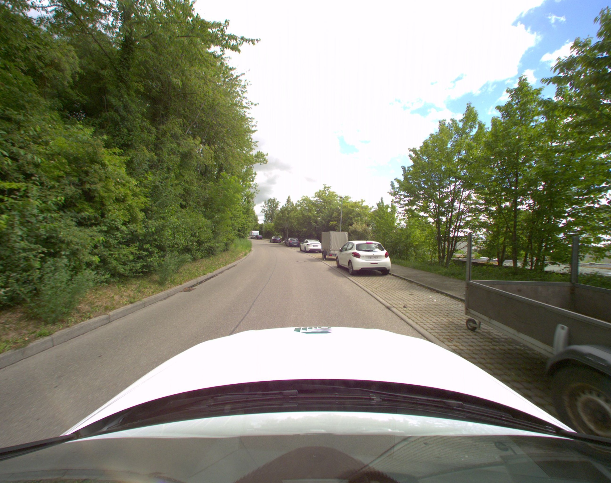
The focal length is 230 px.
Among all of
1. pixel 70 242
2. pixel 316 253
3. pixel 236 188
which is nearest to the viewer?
pixel 70 242

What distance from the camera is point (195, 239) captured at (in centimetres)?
1034

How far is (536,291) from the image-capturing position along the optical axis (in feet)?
10.4

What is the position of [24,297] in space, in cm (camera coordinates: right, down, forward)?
(-466, 93, 374)

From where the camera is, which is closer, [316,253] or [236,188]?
[236,188]

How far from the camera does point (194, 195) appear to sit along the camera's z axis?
1268 cm

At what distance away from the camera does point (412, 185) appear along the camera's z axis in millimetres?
10920

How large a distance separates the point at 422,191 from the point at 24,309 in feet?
44.5

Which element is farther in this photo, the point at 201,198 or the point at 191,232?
the point at 201,198

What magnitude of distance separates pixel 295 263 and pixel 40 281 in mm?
11862

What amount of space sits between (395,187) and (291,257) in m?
9.92

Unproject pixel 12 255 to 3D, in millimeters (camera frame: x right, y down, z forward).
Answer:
(-4474, 226, 3445)

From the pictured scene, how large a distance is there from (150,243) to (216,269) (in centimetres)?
434

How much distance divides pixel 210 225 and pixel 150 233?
5.29 meters

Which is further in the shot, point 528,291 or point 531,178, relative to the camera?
point 531,178

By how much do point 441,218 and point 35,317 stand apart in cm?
1496

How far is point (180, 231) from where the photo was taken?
8.49m

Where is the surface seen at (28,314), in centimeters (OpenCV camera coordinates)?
(-449, 117, 364)

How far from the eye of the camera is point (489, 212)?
10.6 meters

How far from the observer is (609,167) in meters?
5.51

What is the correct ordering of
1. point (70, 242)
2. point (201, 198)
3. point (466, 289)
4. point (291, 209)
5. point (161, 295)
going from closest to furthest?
point (466, 289) → point (70, 242) → point (161, 295) → point (201, 198) → point (291, 209)

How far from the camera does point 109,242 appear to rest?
515 centimetres

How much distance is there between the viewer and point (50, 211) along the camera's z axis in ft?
13.7
